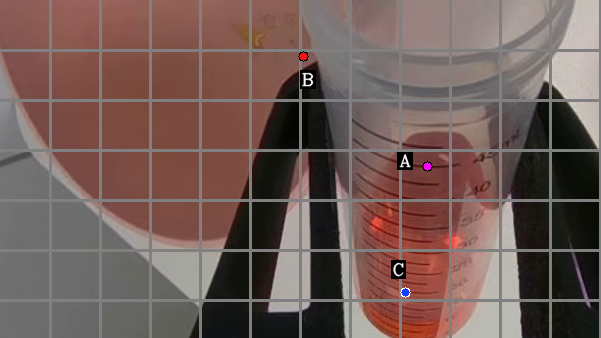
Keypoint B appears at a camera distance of 10.6 in.
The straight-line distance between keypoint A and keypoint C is 1.7 in.
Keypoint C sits 5.5 in from the camera.
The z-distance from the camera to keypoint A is 4.0 in.
